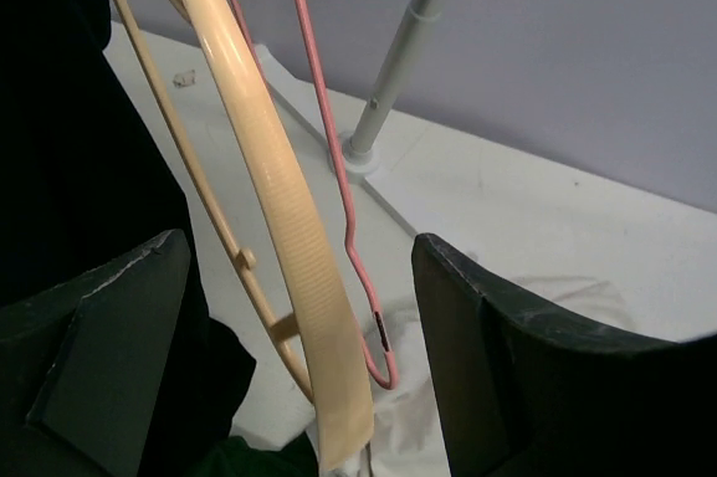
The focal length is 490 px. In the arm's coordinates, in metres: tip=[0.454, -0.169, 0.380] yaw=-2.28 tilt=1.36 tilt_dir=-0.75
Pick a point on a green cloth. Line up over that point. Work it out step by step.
Green cloth: pixel (230, 461)
Where the gripper would land: (240, 366)
Gap right in the picture ≈ -0.003 m
Gap up in the picture ≈ -0.074 m
Picture right, in the arm's axes = (cos(yaw), sin(yaw)) = (cos(-2.28), sin(-2.28)) = (-0.651, -0.759)
Picture up, in the arm's axes = (-sin(yaw), cos(yaw)) = (0.759, -0.651)
Move = gap right * picture right + gap up * picture up = -0.003 * (-0.651, -0.759) + (-0.074) * (0.759, -0.651) = (-0.054, 0.050) m
Goal = tip + move = (0.454, -0.169) + (-0.054, 0.050) = (0.400, -0.119) m
Distance to move = sqrt((-0.054)^2 + 0.050^2) = 0.074 m
Lined up already (within 0.02 m)? 0.074 >= 0.02, so no
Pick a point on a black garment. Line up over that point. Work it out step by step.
Black garment: pixel (50, 181)
Where the gripper would land: (240, 366)
Gap right in the picture ≈ -0.124 m
Gap up in the picture ≈ 0.075 m
Picture right, in the arm's axes = (cos(yaw), sin(yaw)) = (cos(-2.28), sin(-2.28)) = (-0.651, -0.759)
Picture up, in the arm's axes = (-sin(yaw), cos(yaw)) = (0.759, -0.651)
Move = gap right * picture right + gap up * picture up = -0.124 * (-0.651, -0.759) + 0.075 * (0.759, -0.651) = (0.138, 0.045) m
Goal = tip + move = (0.454, -0.169) + (0.138, 0.045) = (0.592, -0.124) m
Distance to move = sqrt(0.138^2 + 0.045^2) = 0.145 m
Lined up already (within 0.02 m)? 0.145 >= 0.02, so no
